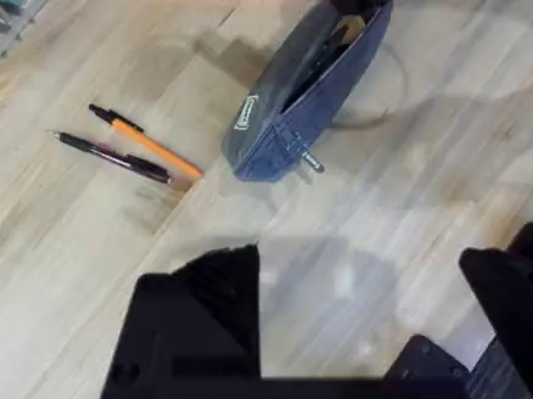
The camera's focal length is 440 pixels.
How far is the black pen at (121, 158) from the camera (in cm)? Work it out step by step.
Real size: about 14.3 cm
Opposite edges: (52, 131), (170, 178)
Apparent size = sqrt((170 - 52)^2 + (178 - 131)^2) = 127 px
Depth = focal length * real size / apparent size = 440 * 14.3 / 127 = 49.5 cm
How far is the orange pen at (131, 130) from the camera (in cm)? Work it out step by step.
Real size: about 14.6 cm
Opposite edges: (89, 104), (202, 174)
Apparent size = sqrt((202 - 89)^2 + (174 - 104)^2) = 133 px
Depth = focal length * real size / apparent size = 440 * 14.6 / 133 = 48.3 cm
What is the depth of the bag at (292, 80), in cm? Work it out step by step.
Real size: about 8.3 cm
Opposite edges: (265, 68), (342, 102)
Apparent size = sqrt((342 - 265)^2 + (102 - 68)^2) = 84 px
Depth = focal length * real size / apparent size = 440 * 8.3 / 84 = 43.5 cm
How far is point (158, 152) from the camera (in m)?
0.483
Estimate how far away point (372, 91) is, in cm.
50.2
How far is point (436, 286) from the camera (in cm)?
47.9
